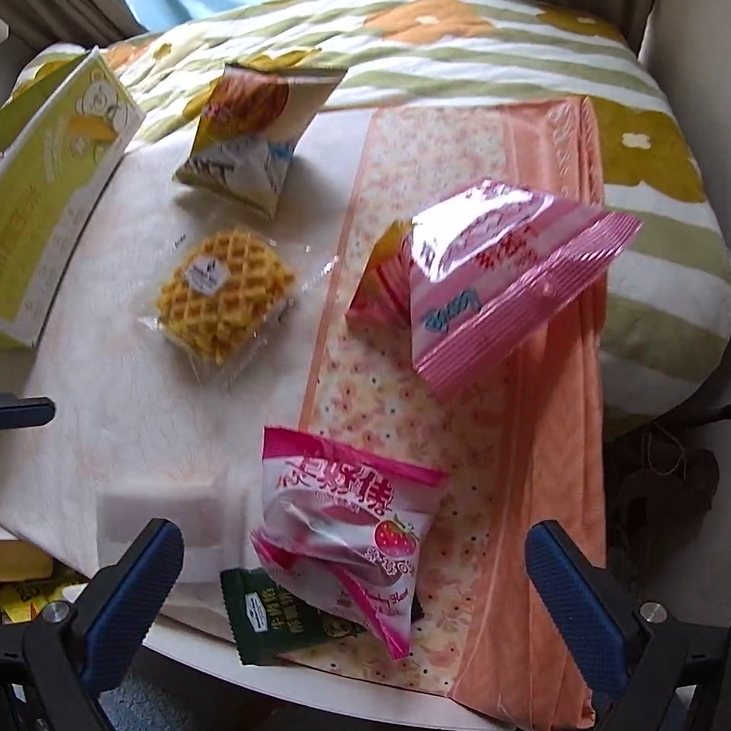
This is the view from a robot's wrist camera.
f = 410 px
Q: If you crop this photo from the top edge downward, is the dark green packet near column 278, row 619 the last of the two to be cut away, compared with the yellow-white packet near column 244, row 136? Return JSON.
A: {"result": "yes"}
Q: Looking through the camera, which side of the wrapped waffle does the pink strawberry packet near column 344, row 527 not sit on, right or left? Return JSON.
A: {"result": "left"}
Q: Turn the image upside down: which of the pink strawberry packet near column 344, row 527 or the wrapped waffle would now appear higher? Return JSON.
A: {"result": "the pink strawberry packet"}
